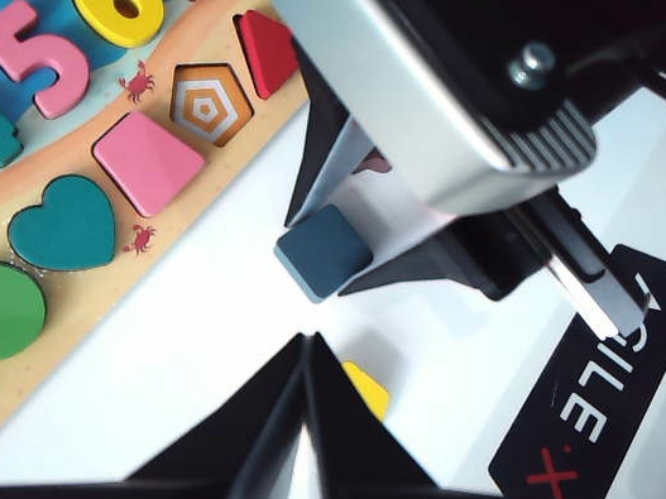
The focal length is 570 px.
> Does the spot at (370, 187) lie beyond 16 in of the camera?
No
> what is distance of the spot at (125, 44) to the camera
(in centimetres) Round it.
26
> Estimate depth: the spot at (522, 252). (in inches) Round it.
7
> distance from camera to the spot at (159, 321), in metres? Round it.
0.26
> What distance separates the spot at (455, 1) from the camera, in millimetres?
95
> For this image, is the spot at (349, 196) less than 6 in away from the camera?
No
